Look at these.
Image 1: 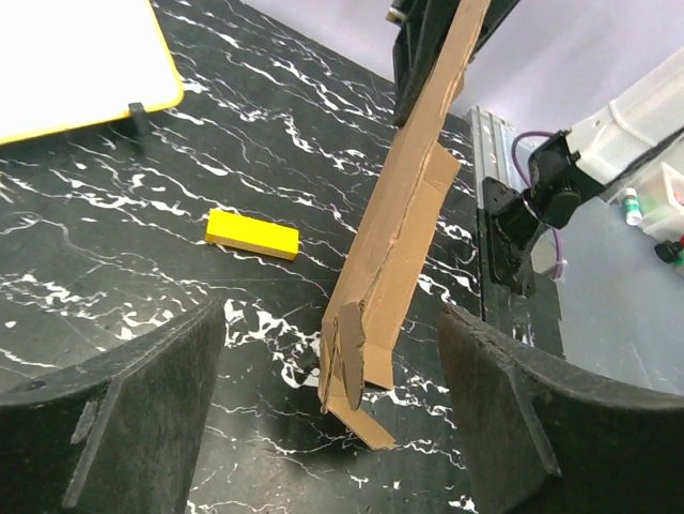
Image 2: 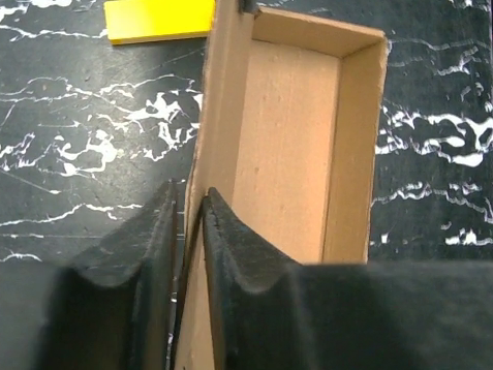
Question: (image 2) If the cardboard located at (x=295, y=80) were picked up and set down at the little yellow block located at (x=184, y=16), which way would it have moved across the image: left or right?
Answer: Left

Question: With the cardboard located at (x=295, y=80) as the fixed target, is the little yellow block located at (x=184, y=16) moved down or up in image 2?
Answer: Down

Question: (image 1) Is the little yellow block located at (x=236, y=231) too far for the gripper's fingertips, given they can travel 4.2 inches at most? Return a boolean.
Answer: True

